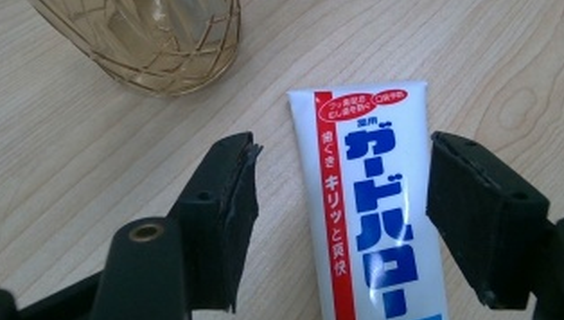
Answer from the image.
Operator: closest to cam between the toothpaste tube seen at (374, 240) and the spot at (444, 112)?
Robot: the toothpaste tube seen at (374, 240)
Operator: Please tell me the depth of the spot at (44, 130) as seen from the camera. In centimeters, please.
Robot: approximately 18.3 centimeters
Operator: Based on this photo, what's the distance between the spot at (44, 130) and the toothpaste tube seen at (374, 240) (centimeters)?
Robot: approximately 15.5 centimeters
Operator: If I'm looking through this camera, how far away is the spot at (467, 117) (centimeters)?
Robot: approximately 17.3 centimeters
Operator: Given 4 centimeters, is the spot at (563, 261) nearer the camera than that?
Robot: nope
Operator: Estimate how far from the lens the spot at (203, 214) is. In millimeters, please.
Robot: approximately 72 millimeters
